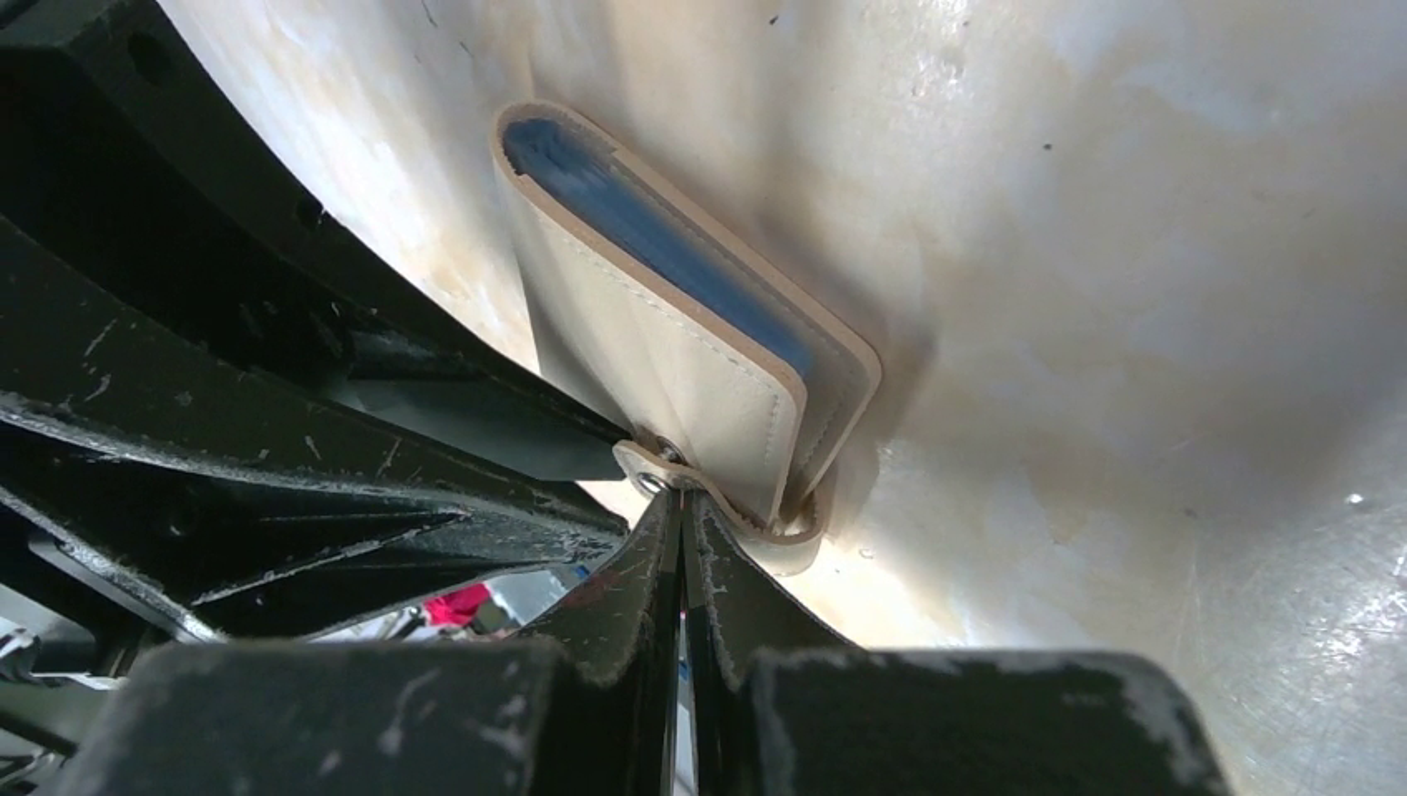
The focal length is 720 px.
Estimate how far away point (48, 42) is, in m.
0.096
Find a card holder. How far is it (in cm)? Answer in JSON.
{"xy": [691, 344], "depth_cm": 11.3}
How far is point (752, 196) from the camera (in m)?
0.105
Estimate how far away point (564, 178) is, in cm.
12.1
